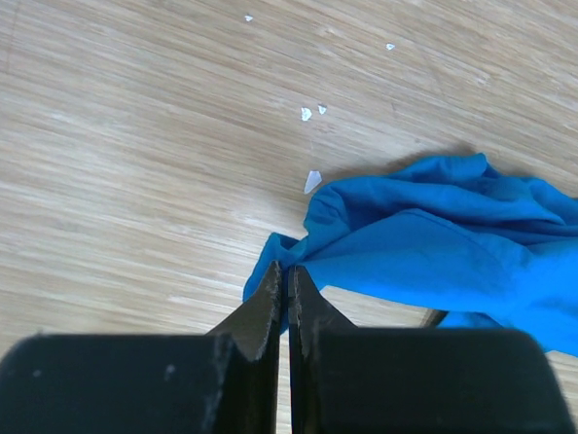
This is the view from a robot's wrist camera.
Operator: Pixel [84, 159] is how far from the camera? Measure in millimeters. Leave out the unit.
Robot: 222
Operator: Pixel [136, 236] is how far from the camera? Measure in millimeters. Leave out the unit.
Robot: 240
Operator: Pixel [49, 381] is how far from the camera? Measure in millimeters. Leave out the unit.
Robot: 31
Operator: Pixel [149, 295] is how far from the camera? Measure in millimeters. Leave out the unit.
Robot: 254
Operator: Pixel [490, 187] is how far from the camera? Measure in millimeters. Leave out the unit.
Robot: 238
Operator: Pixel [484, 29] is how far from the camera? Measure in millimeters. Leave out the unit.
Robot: 222
